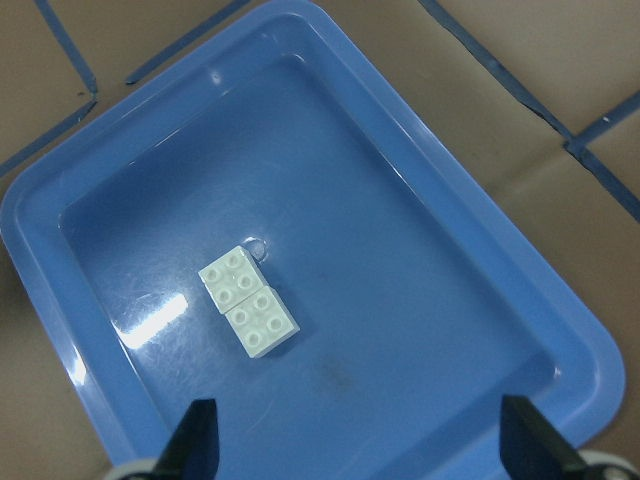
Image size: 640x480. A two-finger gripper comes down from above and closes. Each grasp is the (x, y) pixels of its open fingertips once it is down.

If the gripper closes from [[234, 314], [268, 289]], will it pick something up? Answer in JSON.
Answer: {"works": false, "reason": "too_narrow"}

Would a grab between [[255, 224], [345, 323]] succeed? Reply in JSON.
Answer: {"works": false, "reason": "misses"}

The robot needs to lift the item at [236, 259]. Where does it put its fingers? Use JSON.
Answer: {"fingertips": [[216, 328], [286, 276]]}

